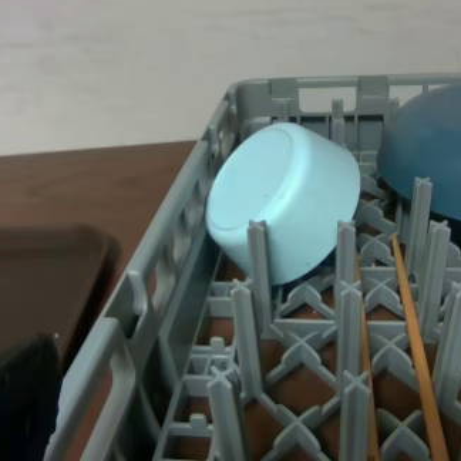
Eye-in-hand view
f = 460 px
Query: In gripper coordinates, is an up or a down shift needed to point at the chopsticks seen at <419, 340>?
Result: Go down.
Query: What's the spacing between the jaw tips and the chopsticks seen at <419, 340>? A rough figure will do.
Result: The gap is 21cm.
